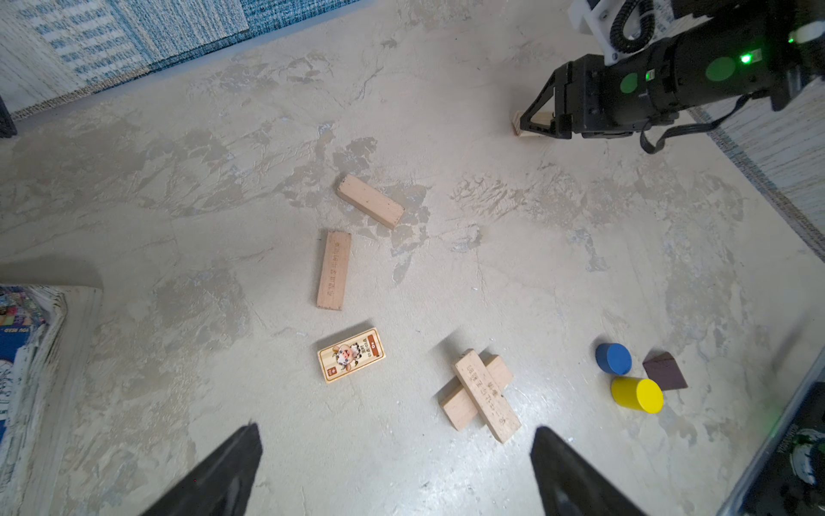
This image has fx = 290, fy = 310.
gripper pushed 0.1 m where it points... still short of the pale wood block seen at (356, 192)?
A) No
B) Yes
B
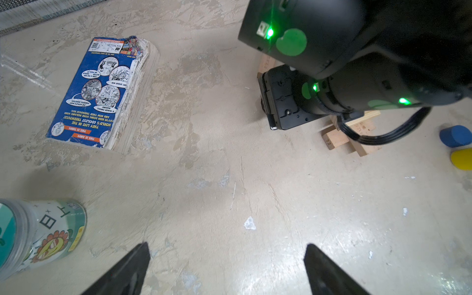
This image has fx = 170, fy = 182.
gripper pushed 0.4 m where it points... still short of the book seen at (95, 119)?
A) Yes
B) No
B
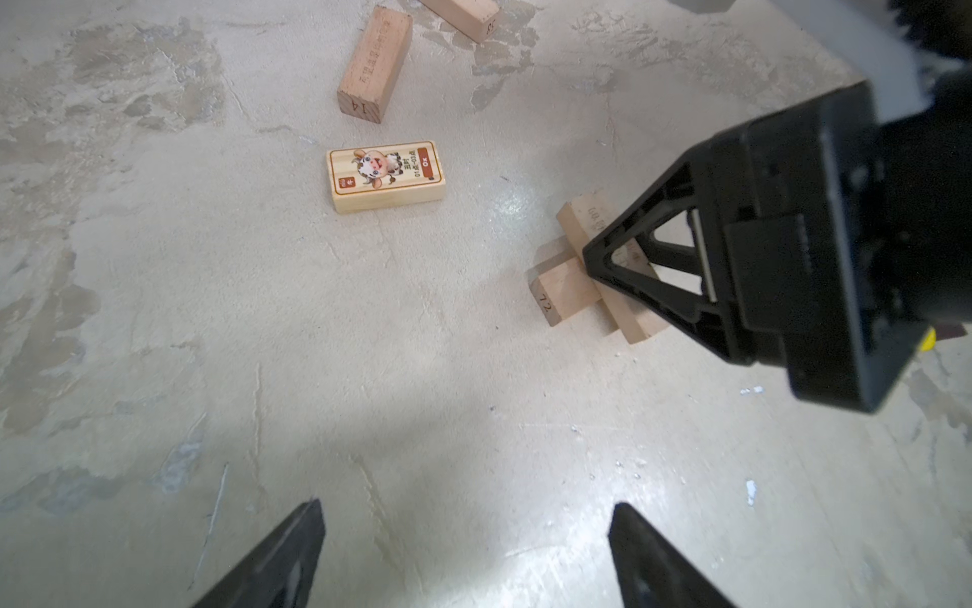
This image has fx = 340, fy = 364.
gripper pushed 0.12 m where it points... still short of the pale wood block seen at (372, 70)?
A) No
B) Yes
B
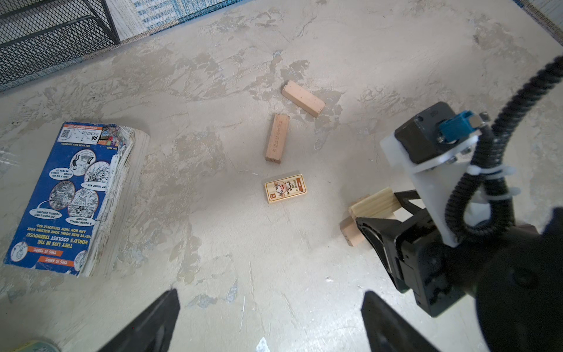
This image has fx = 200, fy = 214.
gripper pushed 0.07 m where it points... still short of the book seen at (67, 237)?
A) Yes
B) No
A
